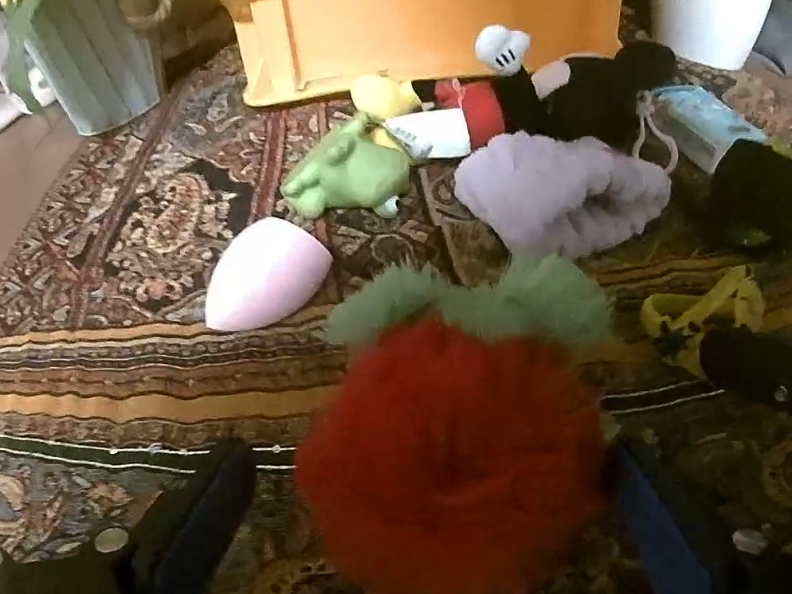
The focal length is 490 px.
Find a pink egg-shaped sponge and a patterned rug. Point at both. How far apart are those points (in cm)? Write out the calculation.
Pink egg-shaped sponge: pixel (272, 267), depth ≈ 17.3 cm
Patterned rug: pixel (95, 383), depth ≈ 17.4 cm
Offset in the image plane ≈ 9.8 cm
Depth offset = 17.4 − 17.3 = 0.1 cm
Total distance = √(offset in the image plane² + depth offset²) = √(9.8² + 0.1²) = 9.8 cm
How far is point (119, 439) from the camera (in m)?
0.16
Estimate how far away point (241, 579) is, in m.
0.13
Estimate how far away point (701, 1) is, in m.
0.33
